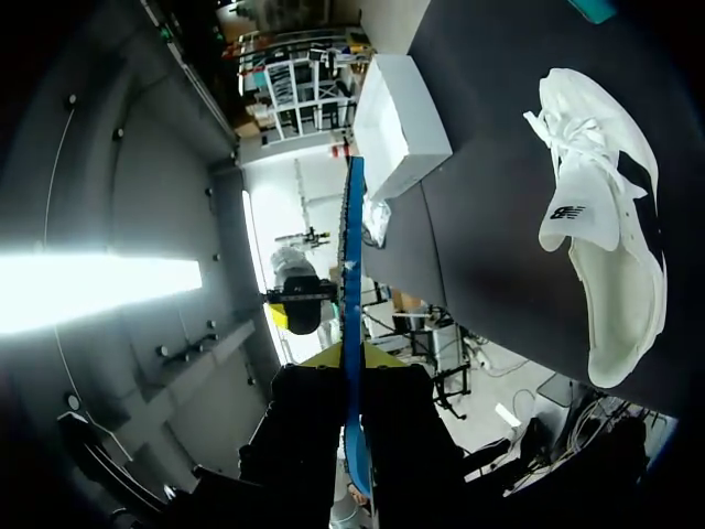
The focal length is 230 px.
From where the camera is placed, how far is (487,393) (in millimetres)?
1523

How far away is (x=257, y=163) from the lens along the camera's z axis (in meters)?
4.454

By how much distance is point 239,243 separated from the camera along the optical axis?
4393mm

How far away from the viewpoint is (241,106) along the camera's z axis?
3.618 metres

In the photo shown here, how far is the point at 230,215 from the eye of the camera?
14.276ft

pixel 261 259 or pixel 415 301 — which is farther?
pixel 261 259

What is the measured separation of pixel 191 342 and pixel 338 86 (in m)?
4.816

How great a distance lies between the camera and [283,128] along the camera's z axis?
4.316m

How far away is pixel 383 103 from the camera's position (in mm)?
561

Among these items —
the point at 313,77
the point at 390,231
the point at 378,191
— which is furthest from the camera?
the point at 313,77

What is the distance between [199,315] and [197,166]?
9.154 feet

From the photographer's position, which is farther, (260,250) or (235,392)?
(260,250)

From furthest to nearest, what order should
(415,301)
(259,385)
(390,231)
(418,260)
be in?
(259,385), (415,301), (390,231), (418,260)

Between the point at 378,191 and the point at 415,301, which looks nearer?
the point at 378,191

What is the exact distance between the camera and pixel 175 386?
5.223 feet

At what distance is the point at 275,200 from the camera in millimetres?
4512

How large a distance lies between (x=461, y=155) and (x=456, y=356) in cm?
190.1

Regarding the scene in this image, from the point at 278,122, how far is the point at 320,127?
2.884 ft

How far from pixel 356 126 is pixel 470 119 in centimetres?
48.5

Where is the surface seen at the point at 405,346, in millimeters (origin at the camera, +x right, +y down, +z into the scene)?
(481, 809, 2048)

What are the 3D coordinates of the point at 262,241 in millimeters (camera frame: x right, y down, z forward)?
(-1868, -374, 4497)

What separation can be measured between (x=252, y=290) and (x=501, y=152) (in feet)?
15.811

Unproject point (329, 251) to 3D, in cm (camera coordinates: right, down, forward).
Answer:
(-47.2, -16.2, 446.6)
